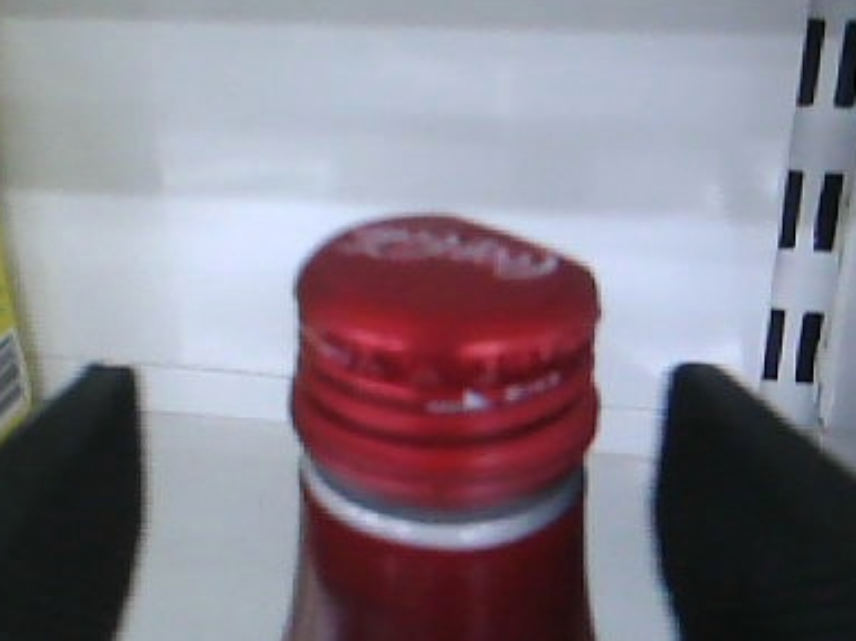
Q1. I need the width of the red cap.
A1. About 2.4 centimeters.

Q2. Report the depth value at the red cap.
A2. About 8.6 centimeters.

